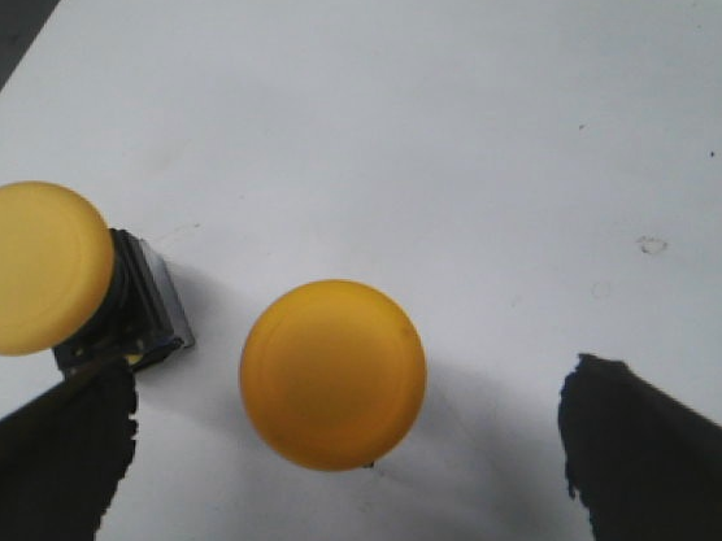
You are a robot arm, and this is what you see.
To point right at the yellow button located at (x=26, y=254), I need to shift 67 millimeters left and 25 millimeters up.
